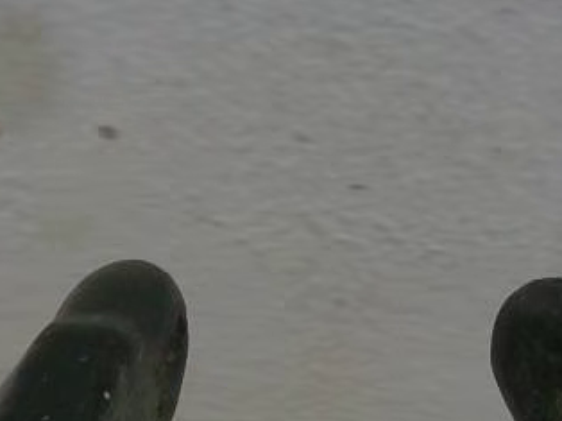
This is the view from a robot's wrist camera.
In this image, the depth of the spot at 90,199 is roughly 6.5 inches.
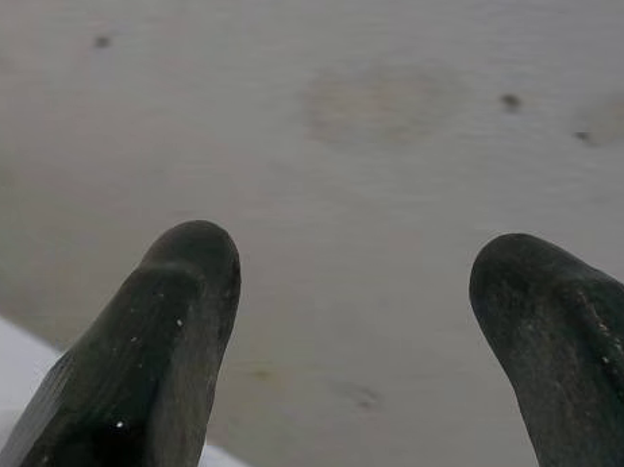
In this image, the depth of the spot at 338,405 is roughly 13.7 inches.
